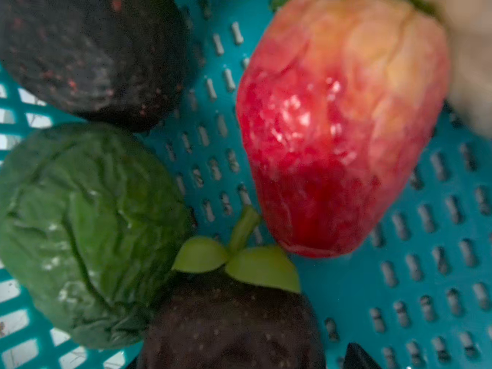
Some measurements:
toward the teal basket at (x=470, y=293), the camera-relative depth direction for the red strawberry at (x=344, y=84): farther
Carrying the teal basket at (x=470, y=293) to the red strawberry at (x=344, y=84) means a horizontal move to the left in the frame.
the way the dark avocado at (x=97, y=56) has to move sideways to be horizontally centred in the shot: right.
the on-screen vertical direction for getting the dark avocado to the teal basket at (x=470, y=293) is down
